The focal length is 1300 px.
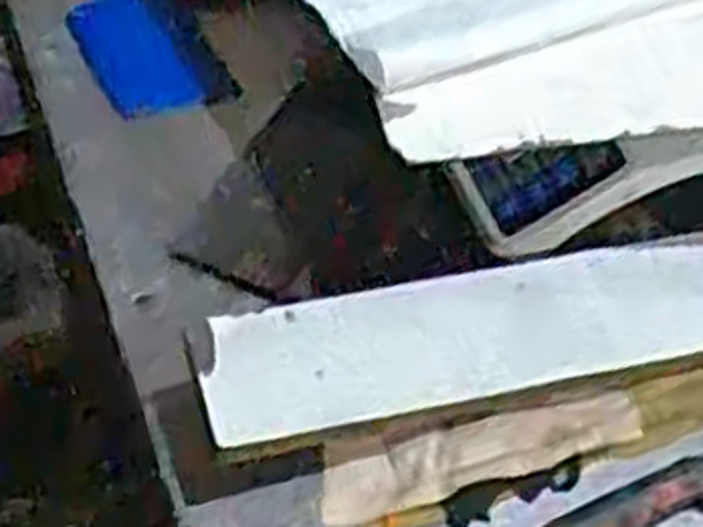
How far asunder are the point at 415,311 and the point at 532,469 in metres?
0.10

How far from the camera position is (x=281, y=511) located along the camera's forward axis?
24.95 inches

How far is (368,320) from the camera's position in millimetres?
658

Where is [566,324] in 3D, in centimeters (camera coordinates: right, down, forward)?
(10.9, 3.1, 67.2)

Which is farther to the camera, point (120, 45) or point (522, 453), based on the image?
point (120, 45)

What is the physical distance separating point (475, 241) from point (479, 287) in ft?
0.09

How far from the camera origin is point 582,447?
656mm

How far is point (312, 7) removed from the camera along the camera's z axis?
2.301 feet

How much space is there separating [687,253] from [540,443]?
0.459ft

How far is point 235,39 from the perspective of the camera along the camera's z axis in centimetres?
74.1

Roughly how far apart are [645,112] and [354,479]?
229 mm

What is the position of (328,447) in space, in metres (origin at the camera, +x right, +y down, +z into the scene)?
(-0.012, 0.090, 0.640)

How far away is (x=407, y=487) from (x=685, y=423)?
0.15 meters

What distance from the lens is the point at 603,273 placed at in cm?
69.1

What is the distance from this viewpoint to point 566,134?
0.64m

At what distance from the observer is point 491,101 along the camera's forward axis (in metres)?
0.64

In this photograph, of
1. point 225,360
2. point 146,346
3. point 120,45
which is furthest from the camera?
point 120,45

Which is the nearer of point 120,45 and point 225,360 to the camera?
point 225,360

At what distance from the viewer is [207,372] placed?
2.061 feet

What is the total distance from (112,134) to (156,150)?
0.03 m

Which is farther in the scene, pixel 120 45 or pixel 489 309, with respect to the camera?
pixel 120 45

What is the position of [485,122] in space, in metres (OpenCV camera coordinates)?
(0.065, -0.069, 0.635)

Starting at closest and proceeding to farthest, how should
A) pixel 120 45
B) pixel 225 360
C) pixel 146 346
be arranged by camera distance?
pixel 225 360 → pixel 146 346 → pixel 120 45
